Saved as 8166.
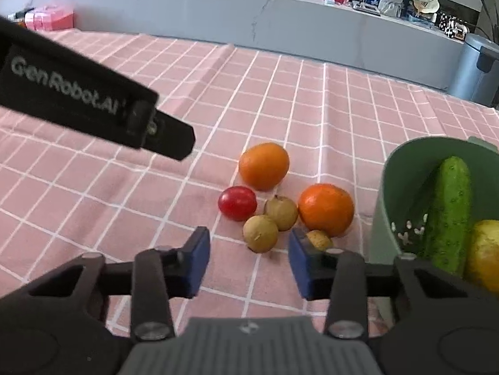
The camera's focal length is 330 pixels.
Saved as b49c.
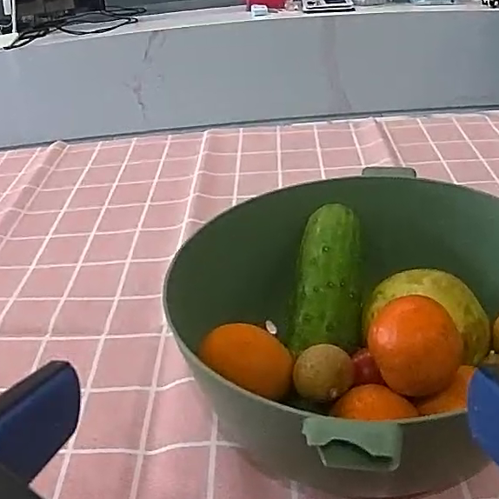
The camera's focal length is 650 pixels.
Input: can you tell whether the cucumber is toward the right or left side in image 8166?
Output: right
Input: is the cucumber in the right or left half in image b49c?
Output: right
